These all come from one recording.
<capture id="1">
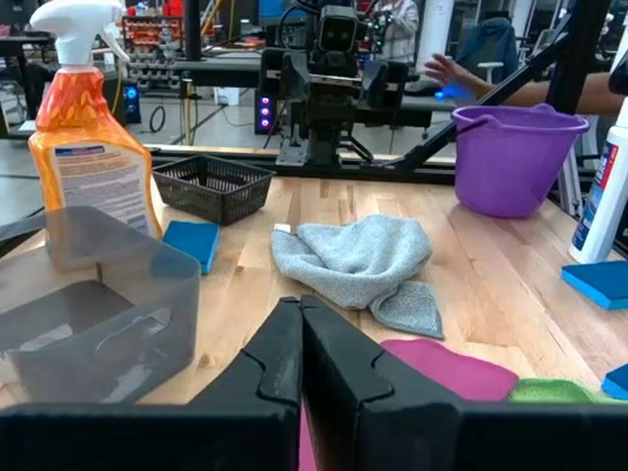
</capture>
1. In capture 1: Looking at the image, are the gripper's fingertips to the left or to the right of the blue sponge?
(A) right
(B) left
A
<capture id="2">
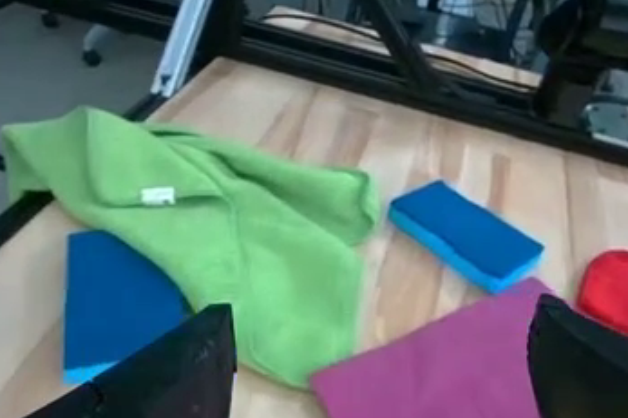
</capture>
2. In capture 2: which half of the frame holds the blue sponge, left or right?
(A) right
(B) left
A
